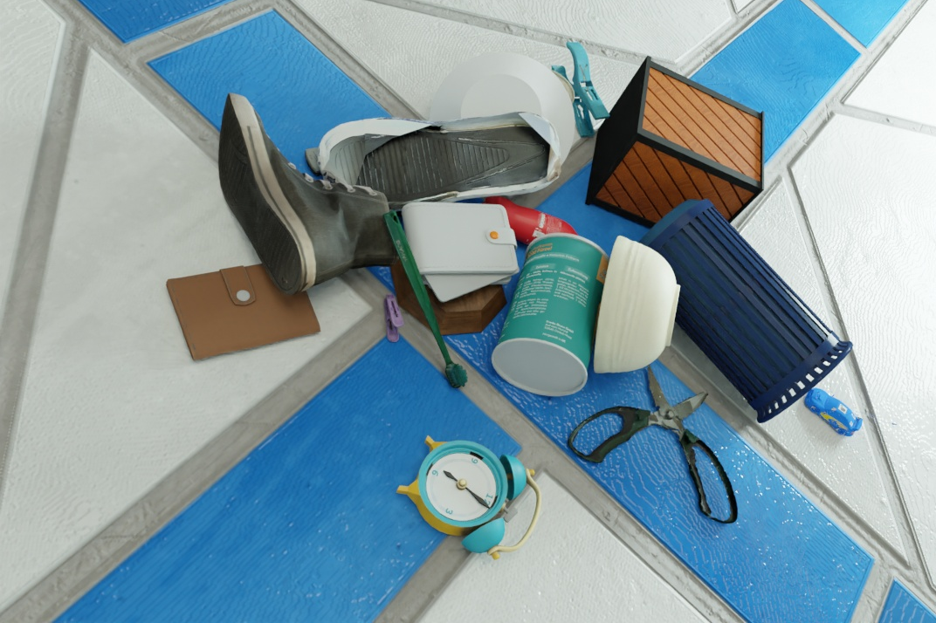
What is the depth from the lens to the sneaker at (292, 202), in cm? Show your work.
Edges: (219, 134), (396, 258)
Actual size across the line of sight ≈ 21.9 cm
Size in pixels = √((396 - 219)² + (258 - 134)²) = 216 px
Focal length ≈ 800 px
Distance from the camera = focal length × actual size / size in pixels = 800 × 21.9 / 216 = 81.1 cm
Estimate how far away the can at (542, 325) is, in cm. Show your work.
Edges: (562, 233), (535, 394)
Actual size across the line of sight ≈ 17.4 cm
Size in pixels = √((562 - 535)² + (394 - 233)²) = 163 px
Distance from the camera = focal length × actual size / size in pixels = 800 × 17.4 / 163 = 85.4 cm
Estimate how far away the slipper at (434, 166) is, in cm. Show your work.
Edges: (307, 160), (561, 153)
Actual size across the line of sight ≈ 28.4 cm
Size in pixels = √((561 - 307)² + (160 - 153)²) = 254 px
Distance from the camera = focal length × actual size / size in pixels = 800 × 28.4 / 254 = 89.4 cm
